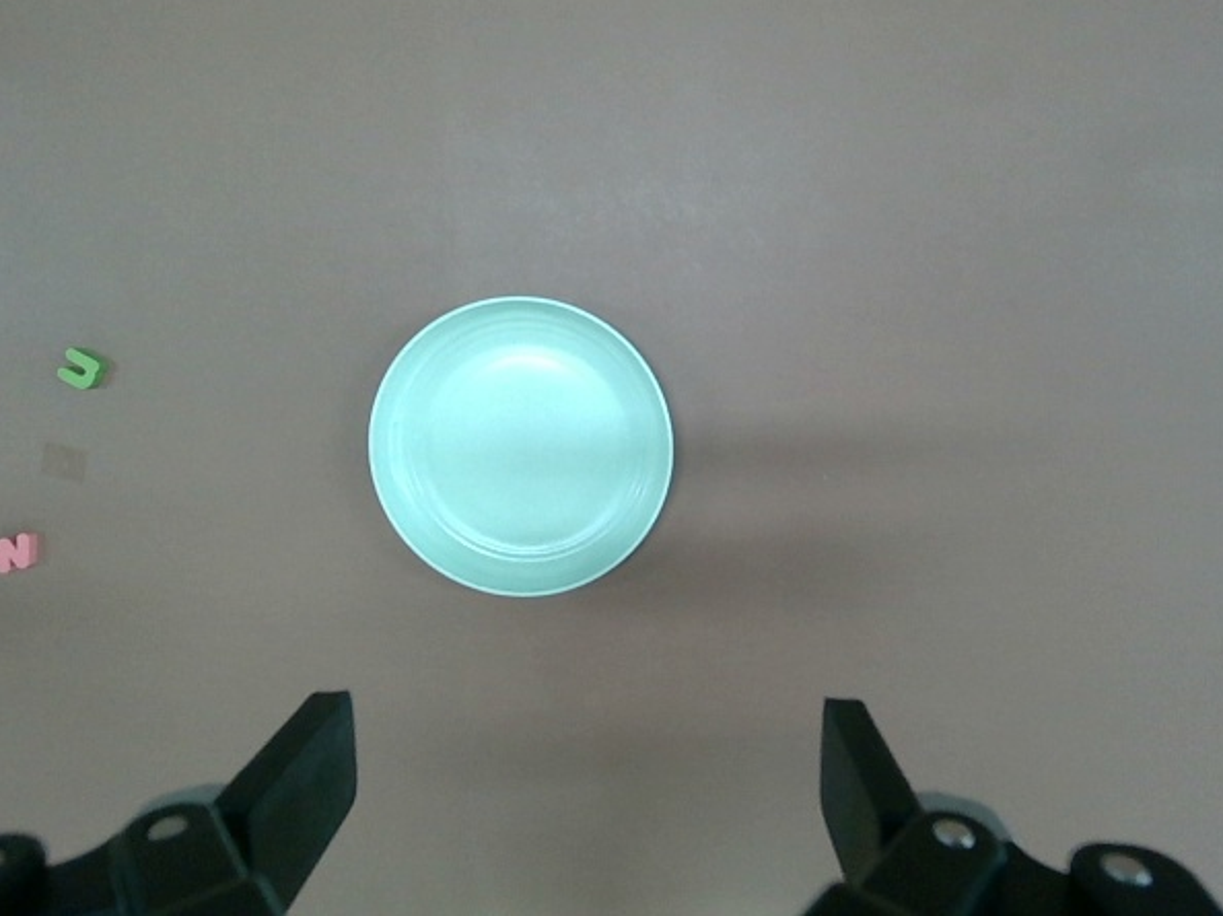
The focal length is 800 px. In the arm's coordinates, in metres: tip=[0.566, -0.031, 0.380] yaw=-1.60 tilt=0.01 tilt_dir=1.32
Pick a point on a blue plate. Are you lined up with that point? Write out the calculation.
Blue plate: pixel (521, 441)
Where the gripper would land: (633, 452)
Error right in the picture ≈ -0.075 m
Error up in the picture ≈ 0.007 m
Picture right, in the arm's axes = (cos(yaw), sin(yaw)) = (cos(-1.60), sin(-1.60)) = (-0.029, -1.000)
Picture up, in the arm's axes = (-sin(yaw), cos(yaw)) = (1.000, -0.029)
Move = error right * picture right + error up * picture up = -0.075 * (-0.029, -1.000) + 0.007 * (1.000, -0.029) = (0.009, 0.075) m
Target = tip + move = (0.566, -0.031) + (0.009, 0.075) = (0.575, 0.044) m
Length of the move = sqrt(0.009^2 + 0.075^2) = 0.076 m
Lined up (within 0.02 m)? 0.076 >= 0.02, so no
